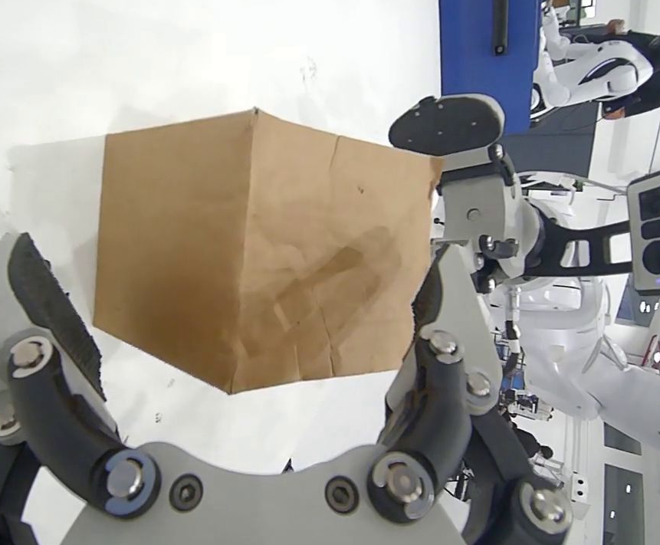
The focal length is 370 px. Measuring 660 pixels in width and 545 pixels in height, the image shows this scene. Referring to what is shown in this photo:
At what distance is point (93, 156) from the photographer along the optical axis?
0.127 meters

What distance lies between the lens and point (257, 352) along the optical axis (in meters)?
0.107

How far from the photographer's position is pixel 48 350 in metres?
0.068

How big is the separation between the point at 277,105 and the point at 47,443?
0.724ft

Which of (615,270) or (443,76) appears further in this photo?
(443,76)

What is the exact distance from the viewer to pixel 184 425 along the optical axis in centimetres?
19.9

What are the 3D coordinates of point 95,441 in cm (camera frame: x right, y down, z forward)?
(-4.2, 3.1, 6.1)

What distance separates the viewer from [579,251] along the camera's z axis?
293 mm

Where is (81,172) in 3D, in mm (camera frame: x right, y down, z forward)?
(-95, -38, 123)

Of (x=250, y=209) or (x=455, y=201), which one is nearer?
(x=250, y=209)

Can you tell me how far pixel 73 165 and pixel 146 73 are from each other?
2.09 inches

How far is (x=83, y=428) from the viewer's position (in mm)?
62

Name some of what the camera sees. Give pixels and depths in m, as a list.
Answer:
- carton [259, 254]: 0.100 m

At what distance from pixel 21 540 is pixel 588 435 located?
7.450m

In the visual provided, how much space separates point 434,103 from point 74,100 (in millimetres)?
192

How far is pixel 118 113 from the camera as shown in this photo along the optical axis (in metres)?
0.132

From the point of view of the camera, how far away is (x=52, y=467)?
2.26 inches

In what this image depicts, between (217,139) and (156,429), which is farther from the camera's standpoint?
(156,429)
